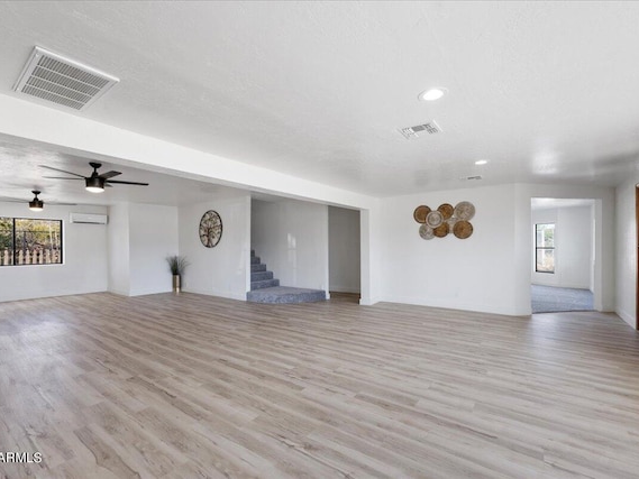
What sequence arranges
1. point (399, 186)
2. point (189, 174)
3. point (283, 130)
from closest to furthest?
point (283, 130)
point (189, 174)
point (399, 186)

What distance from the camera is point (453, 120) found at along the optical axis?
2.73 m

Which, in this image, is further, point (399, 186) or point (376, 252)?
point (376, 252)

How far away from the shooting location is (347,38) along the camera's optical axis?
162 cm

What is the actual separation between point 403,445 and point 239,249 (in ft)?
20.8

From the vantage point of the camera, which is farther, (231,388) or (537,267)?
(537,267)

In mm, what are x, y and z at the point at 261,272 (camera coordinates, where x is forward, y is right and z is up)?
(8699, -1586, -891)

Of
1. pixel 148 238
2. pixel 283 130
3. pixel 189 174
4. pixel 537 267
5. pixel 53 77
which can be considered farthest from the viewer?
pixel 537 267

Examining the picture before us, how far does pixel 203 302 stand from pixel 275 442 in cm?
581

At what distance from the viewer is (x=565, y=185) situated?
234 inches

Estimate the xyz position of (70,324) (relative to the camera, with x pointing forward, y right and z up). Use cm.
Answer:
(539, -420, -144)

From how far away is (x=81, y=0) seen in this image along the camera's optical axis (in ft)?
4.47

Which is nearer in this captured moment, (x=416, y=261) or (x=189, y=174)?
(x=189, y=174)

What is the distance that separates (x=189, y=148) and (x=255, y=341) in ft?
8.62

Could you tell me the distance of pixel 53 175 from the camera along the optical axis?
495 cm

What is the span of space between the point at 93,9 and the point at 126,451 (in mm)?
2491

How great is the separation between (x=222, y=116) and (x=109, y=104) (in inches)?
31.8

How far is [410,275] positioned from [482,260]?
148 centimetres

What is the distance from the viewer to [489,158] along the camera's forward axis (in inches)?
158

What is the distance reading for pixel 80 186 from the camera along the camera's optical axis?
5.96 meters

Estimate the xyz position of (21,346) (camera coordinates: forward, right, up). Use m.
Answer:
(4.26, -3.97, -1.43)

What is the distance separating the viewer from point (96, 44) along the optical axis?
1658mm

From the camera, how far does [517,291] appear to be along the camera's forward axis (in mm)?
5807
